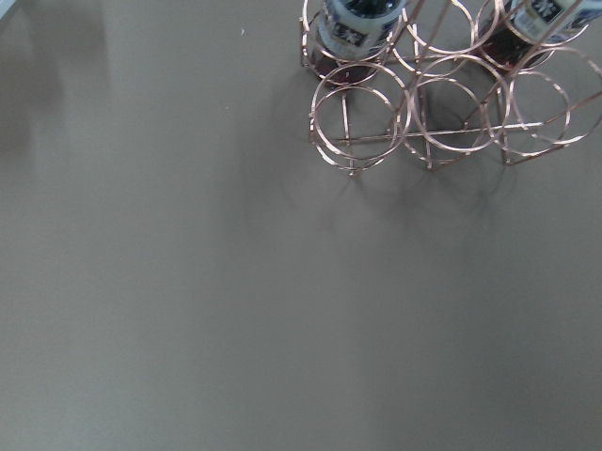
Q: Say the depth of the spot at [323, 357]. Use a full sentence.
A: As far as I can tell, the spot at [323, 357] is 19 inches from the camera.
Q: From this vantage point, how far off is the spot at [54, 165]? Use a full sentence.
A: In camera coordinates, the spot at [54, 165] has a depth of 19 inches.
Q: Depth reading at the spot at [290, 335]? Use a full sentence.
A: From where the picture was taken, the spot at [290, 335] is about 19 inches away.
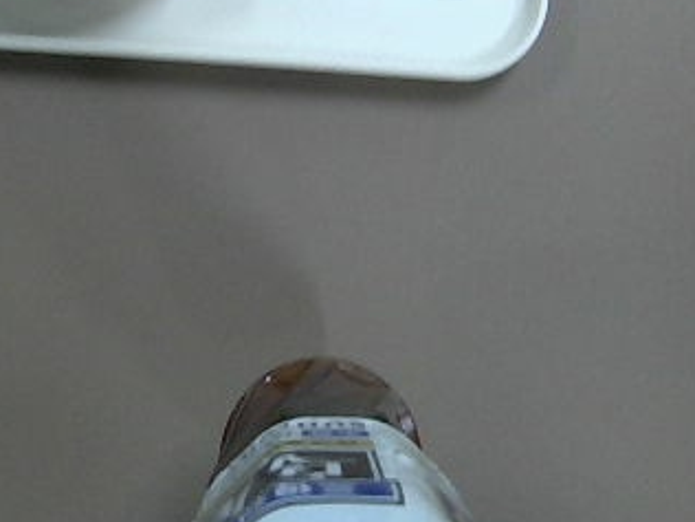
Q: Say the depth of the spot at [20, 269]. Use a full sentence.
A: As far as I can tell, the spot at [20, 269] is 16 inches from the camera.
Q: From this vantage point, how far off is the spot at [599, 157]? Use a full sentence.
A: In camera coordinates, the spot at [599, 157] has a depth of 17 inches.
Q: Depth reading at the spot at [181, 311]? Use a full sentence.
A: From where the picture was taken, the spot at [181, 311] is about 16 inches away.
